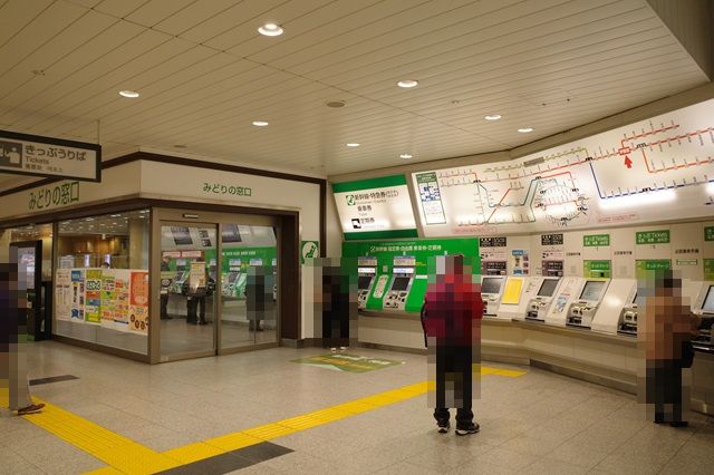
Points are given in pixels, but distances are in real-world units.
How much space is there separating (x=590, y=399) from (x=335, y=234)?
6.39 m

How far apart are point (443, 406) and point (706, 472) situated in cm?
214

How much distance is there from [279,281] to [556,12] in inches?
308

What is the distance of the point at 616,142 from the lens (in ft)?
22.2

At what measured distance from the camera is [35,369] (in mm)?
8242

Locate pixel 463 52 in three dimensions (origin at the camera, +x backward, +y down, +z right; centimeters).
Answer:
(-470, -166, 96)

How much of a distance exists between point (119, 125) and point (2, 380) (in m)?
3.51

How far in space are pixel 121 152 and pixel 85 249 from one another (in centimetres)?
291

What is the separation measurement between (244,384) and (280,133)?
360cm

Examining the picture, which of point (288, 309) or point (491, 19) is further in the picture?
point (288, 309)

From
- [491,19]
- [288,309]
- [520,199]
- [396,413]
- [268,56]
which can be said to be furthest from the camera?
[288,309]

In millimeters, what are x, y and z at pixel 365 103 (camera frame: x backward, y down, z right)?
(-6184, -1593, 99)

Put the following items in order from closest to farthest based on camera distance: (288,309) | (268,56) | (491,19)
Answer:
(491,19) → (268,56) → (288,309)

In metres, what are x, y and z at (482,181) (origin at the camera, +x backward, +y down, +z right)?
(-8.97, -0.97, 2.16)

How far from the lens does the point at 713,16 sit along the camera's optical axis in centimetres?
530

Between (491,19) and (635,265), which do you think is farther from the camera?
(635,265)

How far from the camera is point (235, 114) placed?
6.70 meters

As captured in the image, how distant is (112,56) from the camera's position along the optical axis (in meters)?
4.81

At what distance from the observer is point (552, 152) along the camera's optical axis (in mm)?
7727

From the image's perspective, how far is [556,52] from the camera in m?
4.71

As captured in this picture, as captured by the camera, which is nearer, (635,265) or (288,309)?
(635,265)

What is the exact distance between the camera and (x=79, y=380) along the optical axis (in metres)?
7.41

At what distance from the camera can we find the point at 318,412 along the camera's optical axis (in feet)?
19.0
